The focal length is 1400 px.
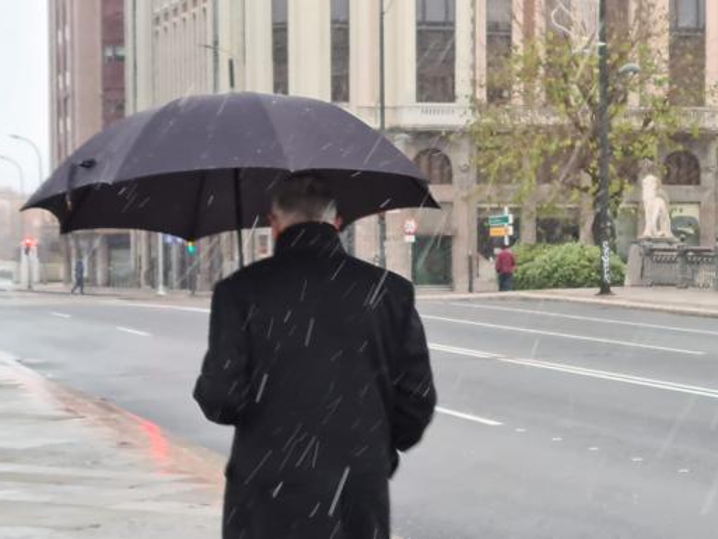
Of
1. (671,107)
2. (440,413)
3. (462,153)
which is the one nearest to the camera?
(440,413)

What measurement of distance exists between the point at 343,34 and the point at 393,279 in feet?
194

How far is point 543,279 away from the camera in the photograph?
1756 inches

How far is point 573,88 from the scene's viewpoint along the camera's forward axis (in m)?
47.1

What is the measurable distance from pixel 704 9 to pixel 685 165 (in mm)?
7493

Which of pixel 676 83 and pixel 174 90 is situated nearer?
pixel 676 83

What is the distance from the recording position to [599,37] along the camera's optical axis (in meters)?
37.9

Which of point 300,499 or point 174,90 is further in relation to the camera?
point 174,90

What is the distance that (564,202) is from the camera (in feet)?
185

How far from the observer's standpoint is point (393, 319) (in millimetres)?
4522

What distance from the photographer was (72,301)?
4413 centimetres

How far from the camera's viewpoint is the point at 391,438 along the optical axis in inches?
181

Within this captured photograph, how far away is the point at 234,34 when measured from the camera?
6531cm

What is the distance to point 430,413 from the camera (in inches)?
181

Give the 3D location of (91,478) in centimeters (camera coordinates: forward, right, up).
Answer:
(958, -183, -143)

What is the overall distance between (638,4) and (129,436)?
4288cm

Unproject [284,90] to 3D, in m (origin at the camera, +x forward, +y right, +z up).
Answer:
(62.51, -3.31, 8.01)

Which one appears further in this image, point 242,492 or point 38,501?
point 38,501

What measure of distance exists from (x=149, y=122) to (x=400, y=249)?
5564 cm

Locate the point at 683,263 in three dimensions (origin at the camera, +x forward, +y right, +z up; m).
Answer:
(39.25, 9.14, 0.16)

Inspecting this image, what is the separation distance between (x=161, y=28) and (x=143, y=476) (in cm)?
6973

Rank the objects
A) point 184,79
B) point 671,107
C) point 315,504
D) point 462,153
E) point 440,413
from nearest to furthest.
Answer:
point 315,504 < point 440,413 < point 671,107 < point 462,153 < point 184,79

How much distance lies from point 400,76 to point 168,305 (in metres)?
24.9
